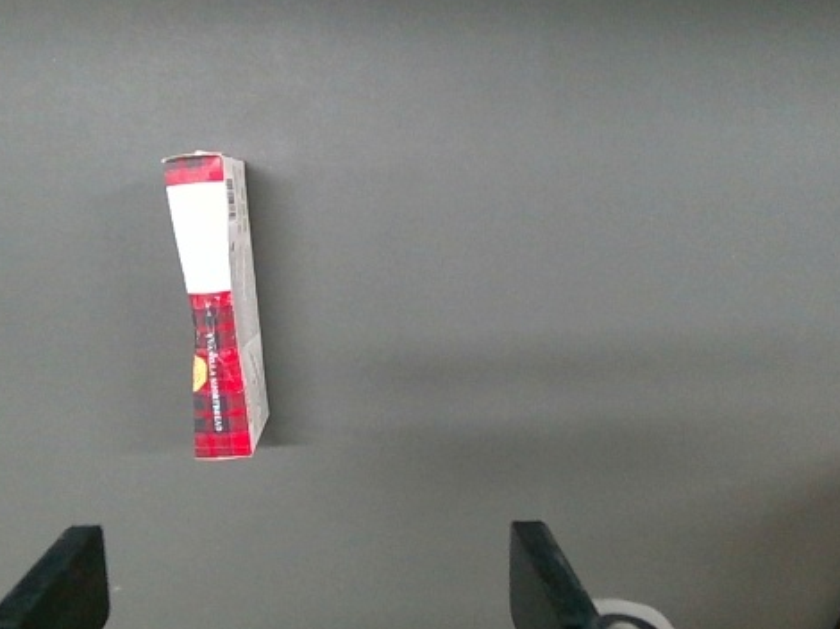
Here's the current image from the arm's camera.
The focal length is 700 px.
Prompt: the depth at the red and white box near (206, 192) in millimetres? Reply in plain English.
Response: Looks like 444 mm.

